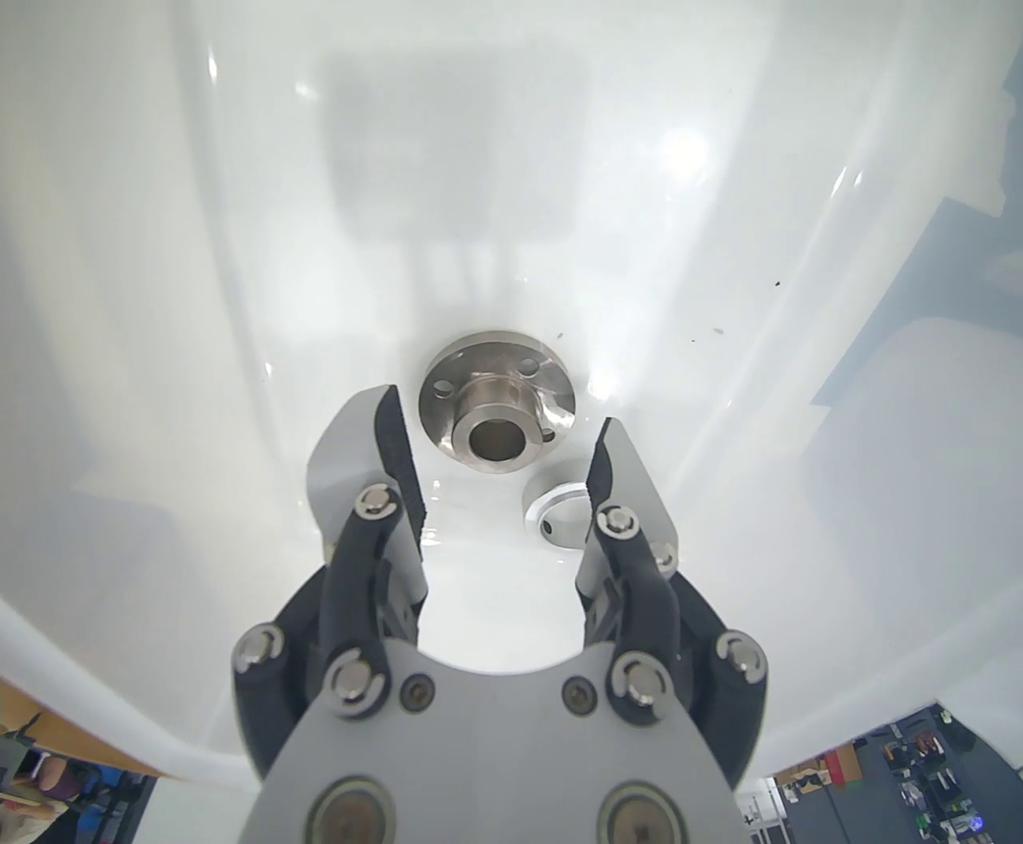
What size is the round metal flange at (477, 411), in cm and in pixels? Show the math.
Real size: about 5.2 cm
Edge pixels: (432, 440), (559, 361)
Apparent size = sqrt((559 - 432)^2 + (440 - 361)^2) = 150 px
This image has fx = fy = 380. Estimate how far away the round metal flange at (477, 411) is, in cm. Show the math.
Depth = focal length * real size / apparent size = 380 * 5.2 / 150 = 13.2 cm
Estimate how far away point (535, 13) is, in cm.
8.1
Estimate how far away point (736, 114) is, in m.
0.092
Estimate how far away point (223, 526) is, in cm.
19.0
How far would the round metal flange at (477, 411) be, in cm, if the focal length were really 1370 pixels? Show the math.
Depth = focal length * real size / apparent size = 1370 * 5.2 / 150 = 47.5 cm
